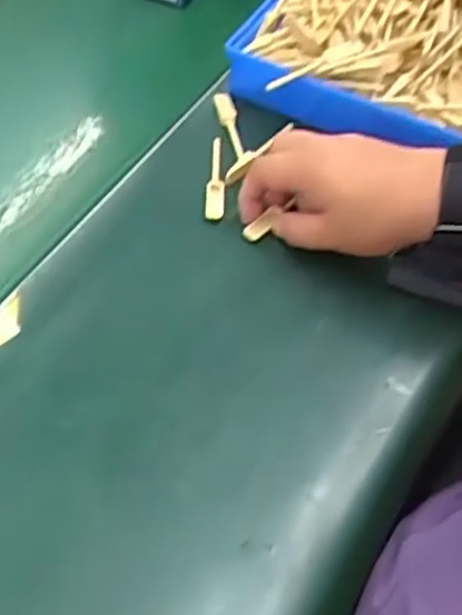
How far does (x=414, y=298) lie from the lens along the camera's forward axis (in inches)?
20.29

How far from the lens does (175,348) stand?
0.507m

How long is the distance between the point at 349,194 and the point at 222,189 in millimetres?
113

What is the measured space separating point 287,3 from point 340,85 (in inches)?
4.54

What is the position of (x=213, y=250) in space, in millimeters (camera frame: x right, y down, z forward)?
(-14, -40, 548)

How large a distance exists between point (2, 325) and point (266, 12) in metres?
0.368

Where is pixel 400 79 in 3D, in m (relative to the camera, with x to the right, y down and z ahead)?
(0.131, -0.174, 0.606)

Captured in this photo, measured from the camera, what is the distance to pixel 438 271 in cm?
49.7

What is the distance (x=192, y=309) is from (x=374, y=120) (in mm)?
215

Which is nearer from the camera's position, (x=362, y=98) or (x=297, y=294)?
(x=297, y=294)

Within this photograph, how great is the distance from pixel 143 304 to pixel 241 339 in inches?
2.95

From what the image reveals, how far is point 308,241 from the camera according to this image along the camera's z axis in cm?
52.4

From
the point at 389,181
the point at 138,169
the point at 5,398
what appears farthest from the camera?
the point at 138,169

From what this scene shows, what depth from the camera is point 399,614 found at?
364 mm

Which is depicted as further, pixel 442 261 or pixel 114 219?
pixel 114 219

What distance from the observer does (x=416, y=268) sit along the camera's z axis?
0.504 metres

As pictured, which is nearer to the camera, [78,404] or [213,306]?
[78,404]

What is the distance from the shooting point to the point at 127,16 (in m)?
0.770

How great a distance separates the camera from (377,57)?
1.997ft

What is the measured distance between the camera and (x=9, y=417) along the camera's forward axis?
0.451 m

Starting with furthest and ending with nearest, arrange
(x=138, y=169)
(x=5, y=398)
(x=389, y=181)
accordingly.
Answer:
1. (x=138, y=169)
2. (x=389, y=181)
3. (x=5, y=398)

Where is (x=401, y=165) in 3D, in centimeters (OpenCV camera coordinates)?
(11.2, -9.1, 50.2)
